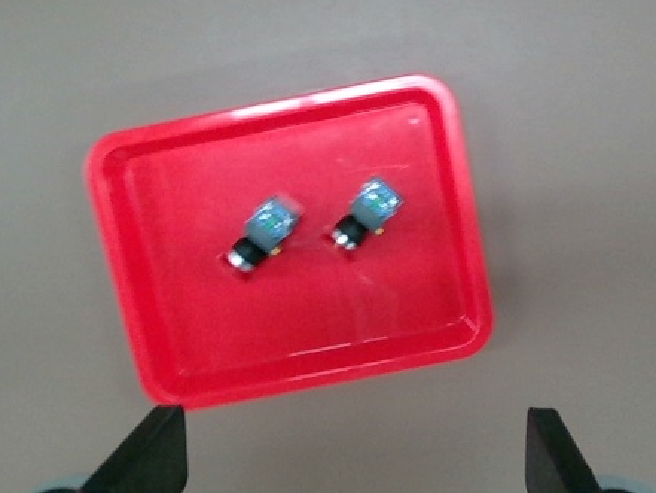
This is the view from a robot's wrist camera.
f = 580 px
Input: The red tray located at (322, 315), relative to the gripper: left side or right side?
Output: left
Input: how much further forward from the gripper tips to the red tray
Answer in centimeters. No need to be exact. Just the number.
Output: 39
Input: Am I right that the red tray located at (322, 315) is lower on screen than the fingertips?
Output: no
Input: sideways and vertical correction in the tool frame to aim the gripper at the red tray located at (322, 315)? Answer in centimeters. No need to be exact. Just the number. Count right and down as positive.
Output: -6, 8
